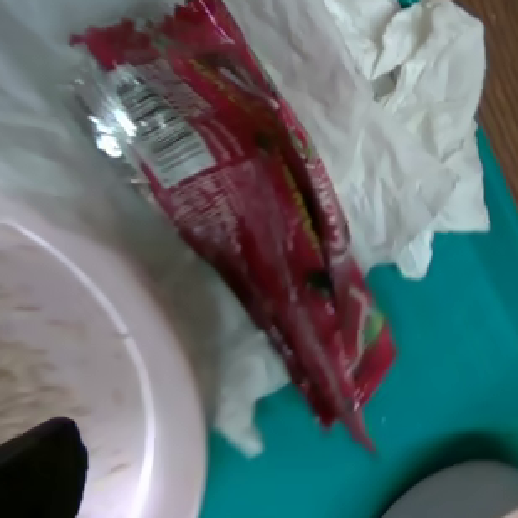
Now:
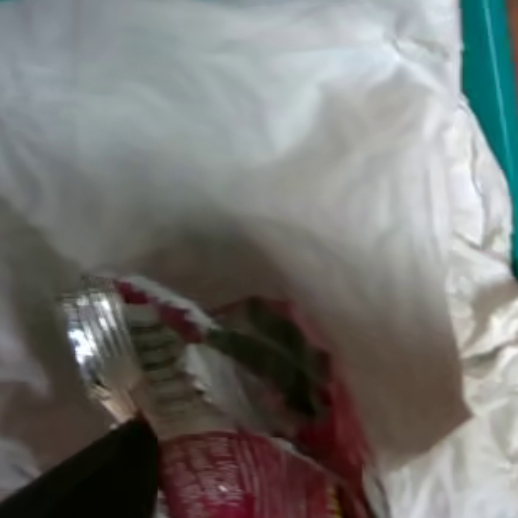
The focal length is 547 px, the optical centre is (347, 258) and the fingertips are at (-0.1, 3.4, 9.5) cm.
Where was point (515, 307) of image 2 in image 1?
[398, 22]
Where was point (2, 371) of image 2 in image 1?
[35, 121]
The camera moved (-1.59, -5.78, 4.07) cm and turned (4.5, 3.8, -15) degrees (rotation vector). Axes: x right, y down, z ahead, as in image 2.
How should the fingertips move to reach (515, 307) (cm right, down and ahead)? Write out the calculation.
Same point in image 1: (398, 22)
Lens distortion: small
Without the rotation = (398, 22) rotated by (-4.5, -3.8, 15) degrees = (413, 88)
Parallax in y = 88 − 307 = -219 px
Pixels from centre = 88 − 258 = -170 px
Depth = (focal length × move down − pixels from centre × move ahead) / parallax = (547 × (-5.78) − (-170) × 4.07) / (-219) = (-3161.66 − (-691.9)) / (-219) = -2469.76 / (-219) = 11.3 cm
Right of the camera = (x − centre x) × depth / focal length = (515 − 347) × 11.3 / 547 = 3.5 cm
Down from the camera = (y − centre y) × depth / focal length = (307 − 258) × 11.3 / 547 = 1.0 cm
From the fingertips = (right, down, depth) − fingertips = (3.5, 1.0, 11.3) − (-0.1, 3.4, 9.5) = (3.6, -2.4, 1.8) cm
Between the fingers? no
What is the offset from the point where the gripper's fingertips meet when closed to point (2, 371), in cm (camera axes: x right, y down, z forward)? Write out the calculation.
Same point in image 1: (35, 121)
Lens distortion: small
Without the rotation = (35, 121) rotated by (-4.5, -3.8, 15) degrees = (35, 80)
Parallax in y = 80 − 371 = -291 px
Pixels from centre = 80 − 258 = -178 px
Depth = (focal length × move down − pixels from centre × move ahead) / parallax = (547 × (-5.78) − (-178) × 4.07) / (-291) = (-3161.66 − (-724.46)) / (-291) = -2437.2 / (-291) = 8.4 cm
Right of the camera = (x − centre x) × depth / focal length = (2 − 347) × 8.4 / 547 = -5.3 cm
Down from the camera = (y − centre y) × depth / focal length = (371 − 258) × 8.4 / 547 = 1.7 cm
From the fingertips = (right, down, depth) − fingertips = (-5.3, 1.7, 8.4) − (-0.1, 3.4, 9.5) = (-5.2, -1.7, -1.1) cm
Between the fingers? no
